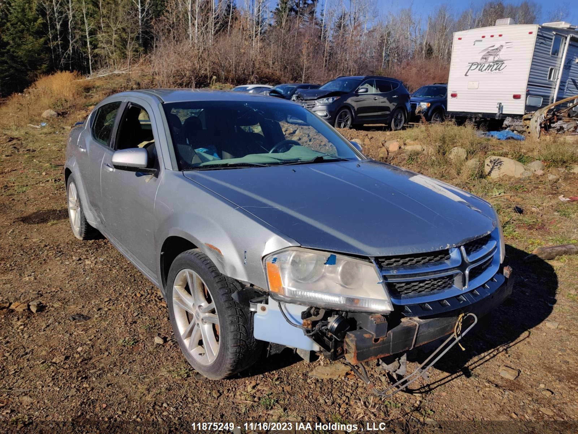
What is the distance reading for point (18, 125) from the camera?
15047 mm

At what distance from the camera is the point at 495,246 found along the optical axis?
9.37ft

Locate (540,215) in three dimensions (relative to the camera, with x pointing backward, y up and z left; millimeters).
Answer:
(-6094, 18, -3367)

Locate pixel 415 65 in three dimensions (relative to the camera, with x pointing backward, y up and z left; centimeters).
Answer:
(-4962, 1646, -1376)

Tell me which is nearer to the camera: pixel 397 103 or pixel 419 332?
pixel 419 332

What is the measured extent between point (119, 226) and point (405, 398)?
2.56 meters

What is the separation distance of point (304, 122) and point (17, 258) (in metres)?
3.21

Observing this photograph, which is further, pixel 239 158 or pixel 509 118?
pixel 509 118

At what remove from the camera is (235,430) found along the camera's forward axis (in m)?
2.39

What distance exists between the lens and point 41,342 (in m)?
3.15

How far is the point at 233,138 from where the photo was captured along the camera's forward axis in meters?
3.50

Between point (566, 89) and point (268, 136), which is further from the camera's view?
point (566, 89)

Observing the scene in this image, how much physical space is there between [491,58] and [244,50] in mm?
18819

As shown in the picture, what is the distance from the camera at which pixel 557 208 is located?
629 centimetres

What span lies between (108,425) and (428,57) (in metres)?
66.3

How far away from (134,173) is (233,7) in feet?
153

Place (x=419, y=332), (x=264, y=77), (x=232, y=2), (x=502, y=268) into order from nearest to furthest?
(x=419, y=332)
(x=502, y=268)
(x=264, y=77)
(x=232, y=2)

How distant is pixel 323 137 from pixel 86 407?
2.76 m

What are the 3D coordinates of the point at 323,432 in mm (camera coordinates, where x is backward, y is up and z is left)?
(-2391, -1133, -183)

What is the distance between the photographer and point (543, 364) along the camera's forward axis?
10.2ft

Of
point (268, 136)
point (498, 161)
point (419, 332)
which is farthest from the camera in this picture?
point (498, 161)

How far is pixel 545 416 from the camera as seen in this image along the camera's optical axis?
2586 mm

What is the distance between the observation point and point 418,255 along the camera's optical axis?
2.36 metres
